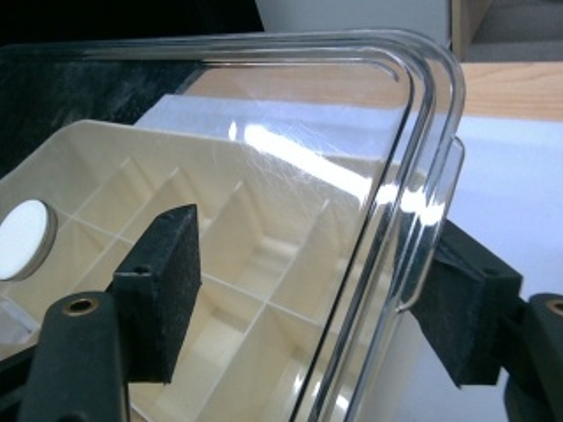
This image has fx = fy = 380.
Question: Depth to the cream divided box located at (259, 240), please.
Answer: 24.5 cm

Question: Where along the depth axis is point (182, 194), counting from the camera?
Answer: 25.7 cm

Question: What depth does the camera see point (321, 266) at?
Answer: 19.4 cm

